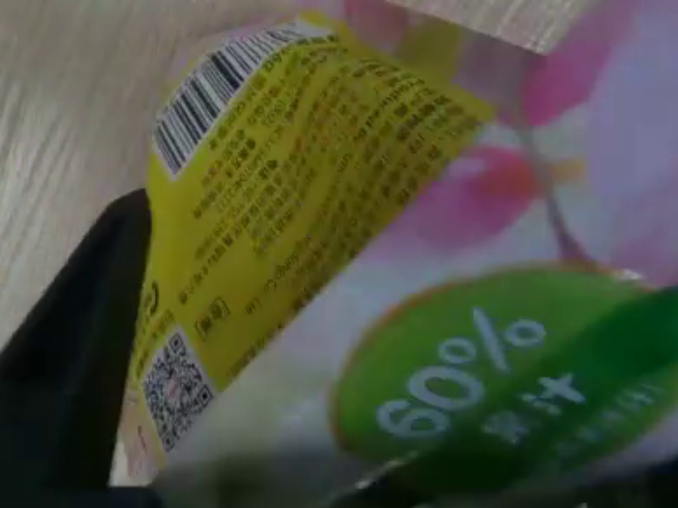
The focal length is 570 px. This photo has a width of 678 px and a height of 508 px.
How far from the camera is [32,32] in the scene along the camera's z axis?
0.177 metres

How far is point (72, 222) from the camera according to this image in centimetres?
20.7

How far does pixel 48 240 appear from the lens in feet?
0.688

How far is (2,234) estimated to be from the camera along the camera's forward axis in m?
0.207

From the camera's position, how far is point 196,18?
0.184 meters

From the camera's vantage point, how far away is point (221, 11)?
0.184 meters

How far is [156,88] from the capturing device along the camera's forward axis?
192mm

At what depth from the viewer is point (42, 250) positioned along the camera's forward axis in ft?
0.693
